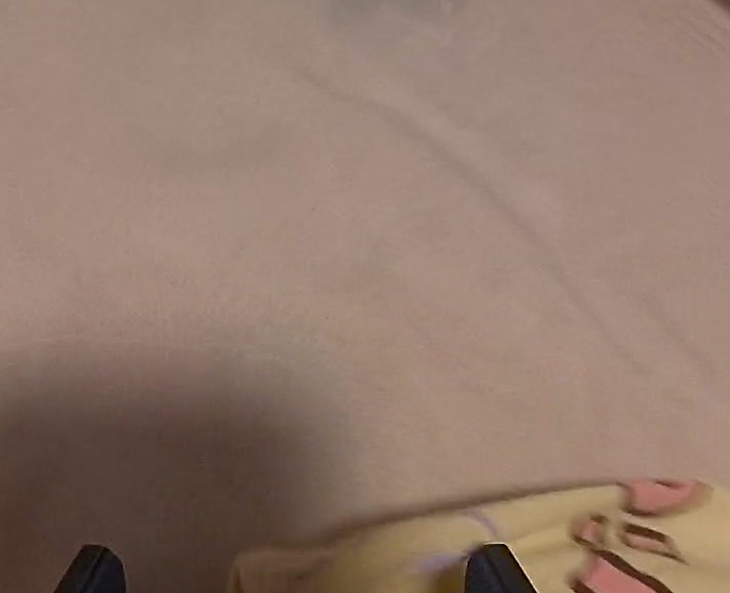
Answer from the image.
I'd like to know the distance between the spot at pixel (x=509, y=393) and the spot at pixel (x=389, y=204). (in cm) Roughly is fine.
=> About 6 cm apart.
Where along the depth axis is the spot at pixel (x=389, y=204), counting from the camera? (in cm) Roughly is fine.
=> Close to 17 cm.
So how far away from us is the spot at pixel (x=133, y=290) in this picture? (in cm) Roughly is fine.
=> The camera is 14 cm from the spot at pixel (x=133, y=290).
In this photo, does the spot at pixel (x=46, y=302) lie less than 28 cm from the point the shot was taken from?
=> Yes
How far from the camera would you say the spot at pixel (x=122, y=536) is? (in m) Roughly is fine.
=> The spot at pixel (x=122, y=536) sits about 0.11 m away.
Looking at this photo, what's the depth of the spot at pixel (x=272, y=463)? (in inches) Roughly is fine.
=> Somewhere near 5 in.
